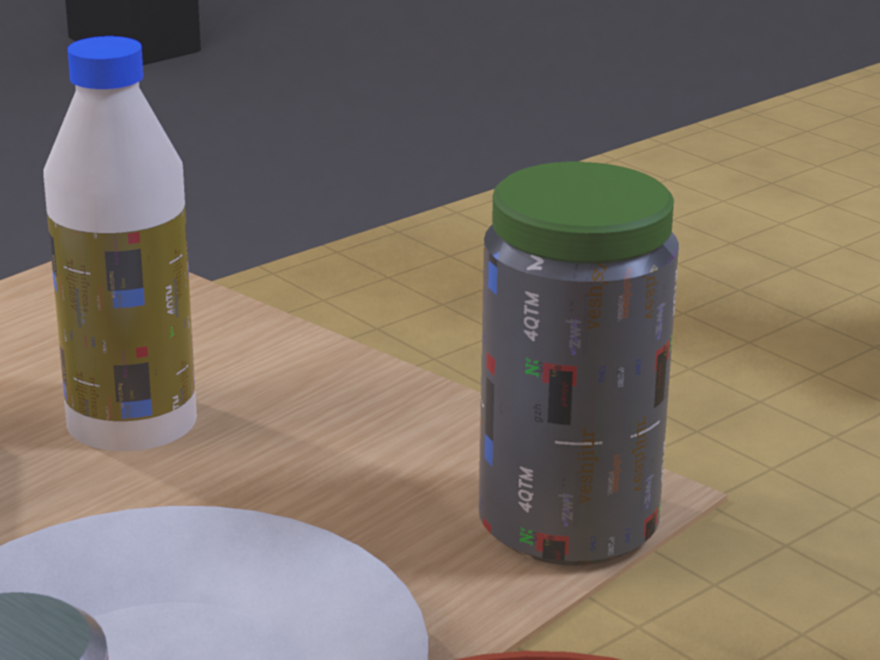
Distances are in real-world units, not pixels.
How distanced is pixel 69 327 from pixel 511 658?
0.30 metres

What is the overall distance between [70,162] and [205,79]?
2.41m

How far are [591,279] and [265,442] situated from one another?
0.21 m

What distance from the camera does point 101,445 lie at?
0.82m

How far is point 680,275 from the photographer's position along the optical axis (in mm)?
1004

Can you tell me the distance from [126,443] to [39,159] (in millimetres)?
2062

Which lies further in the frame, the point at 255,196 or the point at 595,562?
the point at 255,196

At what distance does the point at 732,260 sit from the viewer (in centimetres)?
102.2

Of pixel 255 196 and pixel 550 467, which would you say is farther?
pixel 255 196

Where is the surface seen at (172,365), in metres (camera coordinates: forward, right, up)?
(0.818, -0.117, -0.016)

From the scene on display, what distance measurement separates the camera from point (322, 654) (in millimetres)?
681

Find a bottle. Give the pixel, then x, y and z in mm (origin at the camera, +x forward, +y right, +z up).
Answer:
[119, 259], at (784, -134, 30)

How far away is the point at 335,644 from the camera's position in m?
0.68

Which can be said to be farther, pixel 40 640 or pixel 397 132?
pixel 397 132

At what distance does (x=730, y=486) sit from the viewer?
2.647ft

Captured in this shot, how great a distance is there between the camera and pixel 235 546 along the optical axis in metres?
0.73

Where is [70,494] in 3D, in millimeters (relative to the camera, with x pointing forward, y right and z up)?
(791, -157, -70)

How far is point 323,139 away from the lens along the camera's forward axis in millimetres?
2894
